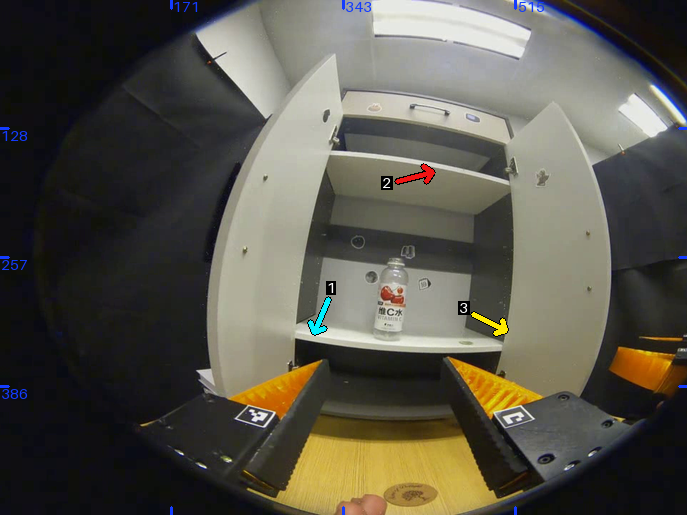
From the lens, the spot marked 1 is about 44.6 cm away.
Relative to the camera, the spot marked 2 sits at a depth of 47.9 cm.
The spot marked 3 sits 39.5 cm from the camera.
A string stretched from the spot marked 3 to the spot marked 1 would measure 41.5 cm.
